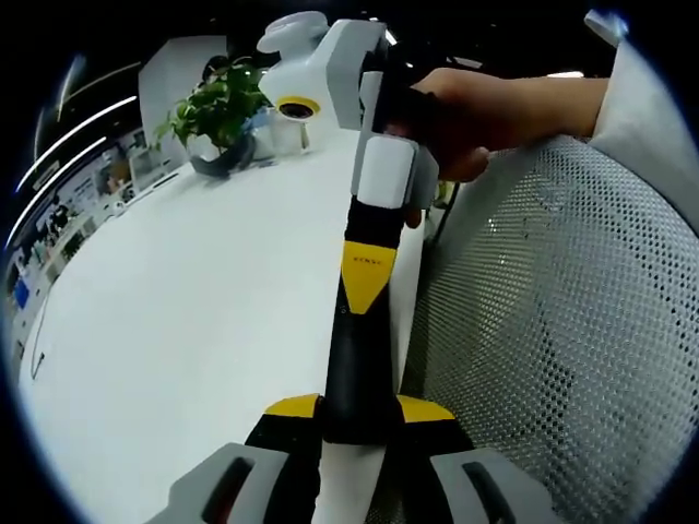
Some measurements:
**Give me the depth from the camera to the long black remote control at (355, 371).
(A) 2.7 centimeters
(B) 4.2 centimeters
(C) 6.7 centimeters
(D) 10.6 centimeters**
D

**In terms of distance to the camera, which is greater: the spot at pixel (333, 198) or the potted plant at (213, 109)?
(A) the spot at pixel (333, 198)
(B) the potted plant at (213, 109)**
B

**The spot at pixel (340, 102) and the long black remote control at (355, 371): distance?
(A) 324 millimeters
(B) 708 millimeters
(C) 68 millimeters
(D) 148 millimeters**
D

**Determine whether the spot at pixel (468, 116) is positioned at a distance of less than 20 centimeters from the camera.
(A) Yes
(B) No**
A

